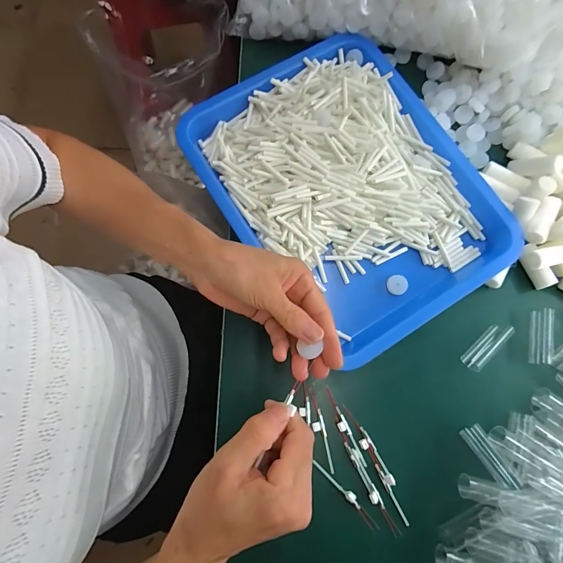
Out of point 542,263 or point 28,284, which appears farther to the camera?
point 542,263

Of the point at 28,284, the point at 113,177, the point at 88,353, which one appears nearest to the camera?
the point at 28,284

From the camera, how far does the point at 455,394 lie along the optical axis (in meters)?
0.362

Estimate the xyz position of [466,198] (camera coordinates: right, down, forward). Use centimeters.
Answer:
(20.8, -9.3, 38.7)

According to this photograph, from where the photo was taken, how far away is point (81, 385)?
0.248 m

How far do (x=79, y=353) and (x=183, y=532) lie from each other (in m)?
0.141

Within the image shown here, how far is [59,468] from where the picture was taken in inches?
9.21

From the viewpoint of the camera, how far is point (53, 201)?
12.49 inches

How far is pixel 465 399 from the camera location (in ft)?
1.177

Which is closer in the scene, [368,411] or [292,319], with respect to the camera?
[292,319]

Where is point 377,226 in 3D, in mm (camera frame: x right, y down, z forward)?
(104, -59, 371)

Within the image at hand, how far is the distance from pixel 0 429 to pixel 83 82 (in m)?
1.809

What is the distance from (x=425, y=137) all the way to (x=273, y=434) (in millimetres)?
358

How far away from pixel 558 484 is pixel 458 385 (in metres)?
0.108

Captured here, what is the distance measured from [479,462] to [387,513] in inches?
4.00

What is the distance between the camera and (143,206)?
30.6 cm

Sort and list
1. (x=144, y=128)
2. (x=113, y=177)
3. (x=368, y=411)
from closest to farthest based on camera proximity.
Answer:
(x=113, y=177) → (x=368, y=411) → (x=144, y=128)

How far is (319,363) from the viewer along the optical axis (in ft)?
0.899

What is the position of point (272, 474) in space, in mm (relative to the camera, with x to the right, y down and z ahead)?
(-6, 123, 218)

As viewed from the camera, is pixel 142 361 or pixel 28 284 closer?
pixel 28 284

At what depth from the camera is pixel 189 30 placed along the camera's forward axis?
1.126 meters

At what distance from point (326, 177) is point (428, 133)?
0.451ft

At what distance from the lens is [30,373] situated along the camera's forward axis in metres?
0.218
